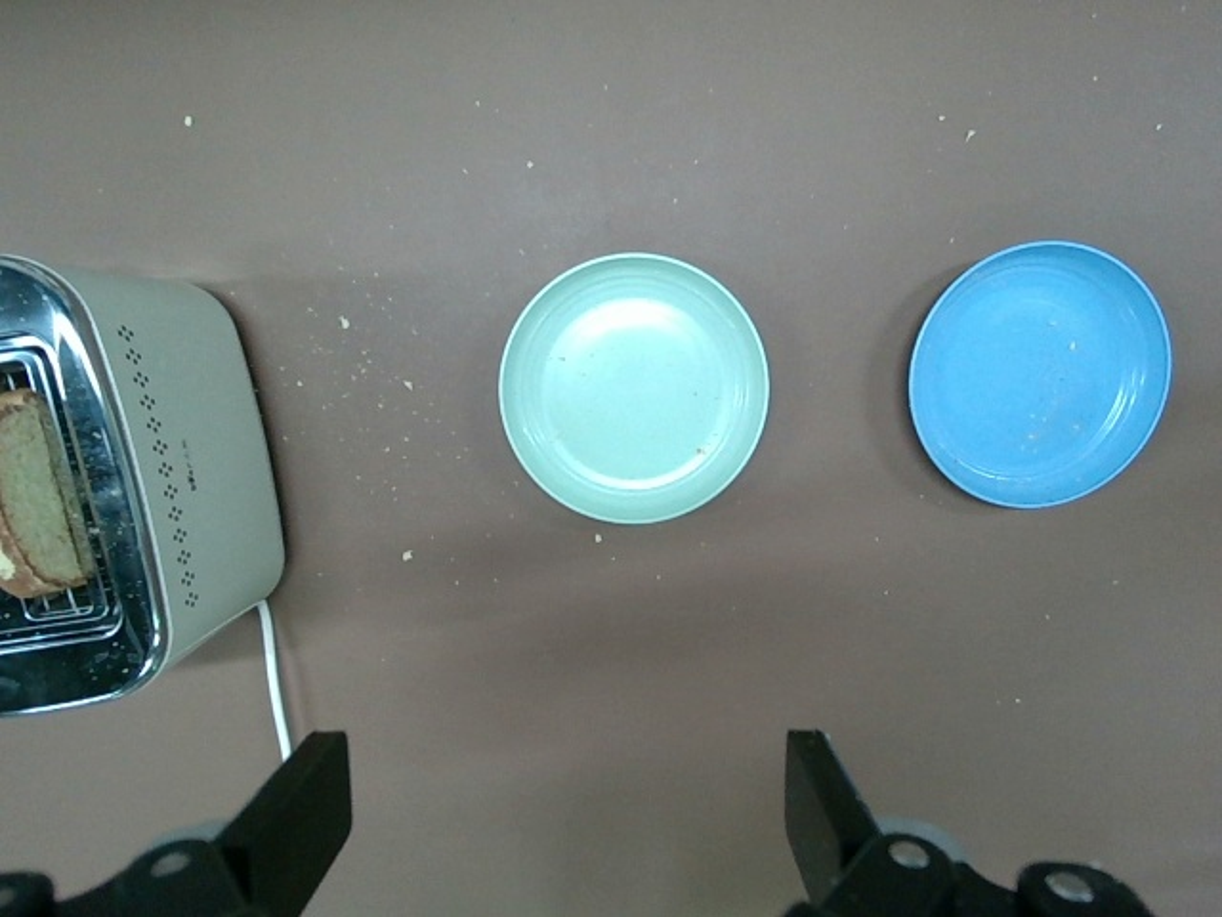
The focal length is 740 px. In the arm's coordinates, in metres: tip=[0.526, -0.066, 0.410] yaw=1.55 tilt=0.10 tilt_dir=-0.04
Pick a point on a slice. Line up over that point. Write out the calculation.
Slice: at (44, 558)
Spot straight below the gripper: (604, 447)
Gap right in the image ≈ -0.281 m
Gap up in the image ≈ -0.019 m
Image right, in the arm's axes = (cos(yaw), sin(yaw)) = (cos(1.55), sin(1.55)) = (0.021, 1.000)
Image up, in the arm's axes = (-sin(yaw), cos(yaw)) = (-1.000, 0.021)
Move = gap right · image right + gap up · image up = -0.281 · (0.021, 1.000) + (-0.019) · (-1.000, 0.021) = (0.013, -0.281) m
Target = tip + move = (0.526, -0.066) + (0.013, -0.281) = (0.539, -0.347) m
Distance to move = √(0.013² + (-0.281)²) = 0.281 m
Lined up to begin with (within 0.02 m)? 0.281 ≥ 0.02, so no
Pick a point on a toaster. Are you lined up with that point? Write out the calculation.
Toaster: at (134, 362)
Spot straight below the gripper: (604, 447)
Gap right in the image ≈ -0.260 m
Gap up in the image ≈ 0.077 m
Image right, in the arm's axes = (cos(yaw), sin(yaw)) = (cos(1.55), sin(1.55)) = (0.021, 1.000)
Image up, in the arm's axes = (-sin(yaw), cos(yaw)) = (-1.000, 0.021)
Move = gap right · image right + gap up · image up = -0.260 · (0.021, 1.000) + 0.077 · (-1.000, 0.021) = (-0.082, -0.258) m
Target = tip + move = (0.526, -0.066) + (-0.082, -0.258) = (0.444, -0.324) m
Distance to move = √((-0.082)² + (-0.258)²) = 0.271 m
Lined up (within 0.02 m)? 0.271 ≥ 0.02, so no
